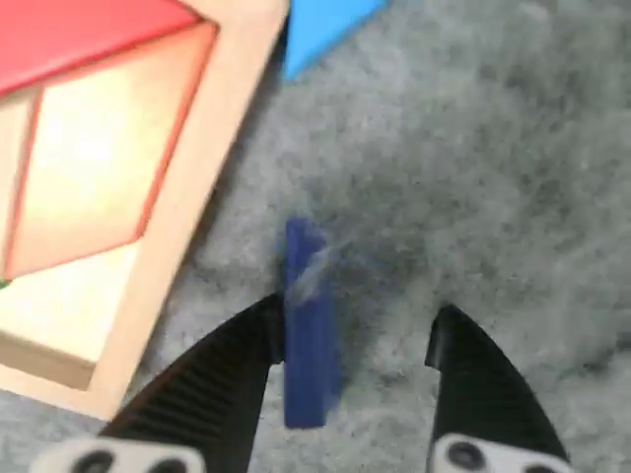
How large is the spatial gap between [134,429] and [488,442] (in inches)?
2.37

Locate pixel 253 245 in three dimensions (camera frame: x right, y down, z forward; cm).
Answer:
(-1.4, 0.4, 11.1)

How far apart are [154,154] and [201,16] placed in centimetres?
2.8

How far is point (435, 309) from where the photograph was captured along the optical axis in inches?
4.67

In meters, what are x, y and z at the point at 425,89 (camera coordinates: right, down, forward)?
(0.023, -0.029, 0.091)

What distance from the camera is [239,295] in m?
0.118

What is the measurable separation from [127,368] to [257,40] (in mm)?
90

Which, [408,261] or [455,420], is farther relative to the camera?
[408,261]

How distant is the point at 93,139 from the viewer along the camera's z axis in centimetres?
9.0

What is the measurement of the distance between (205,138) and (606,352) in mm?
119

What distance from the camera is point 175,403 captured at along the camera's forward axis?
8.5cm

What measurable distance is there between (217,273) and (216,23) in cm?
6.0

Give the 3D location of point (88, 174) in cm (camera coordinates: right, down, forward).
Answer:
(-4.6, -1.2, 9.4)

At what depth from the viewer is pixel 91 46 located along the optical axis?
0.265ft

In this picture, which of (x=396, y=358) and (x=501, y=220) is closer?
(x=501, y=220)

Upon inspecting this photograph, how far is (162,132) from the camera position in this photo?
0.089 meters

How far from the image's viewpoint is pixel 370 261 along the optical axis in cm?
11.2

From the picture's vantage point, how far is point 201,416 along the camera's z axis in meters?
0.083

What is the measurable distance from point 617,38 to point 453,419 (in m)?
0.078

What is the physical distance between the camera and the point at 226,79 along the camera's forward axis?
0.272ft

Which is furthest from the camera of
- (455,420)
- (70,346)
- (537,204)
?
(70,346)

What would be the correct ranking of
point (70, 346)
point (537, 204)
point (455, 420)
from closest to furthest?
1. point (455, 420)
2. point (537, 204)
3. point (70, 346)

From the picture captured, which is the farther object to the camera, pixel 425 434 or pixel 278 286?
pixel 425 434
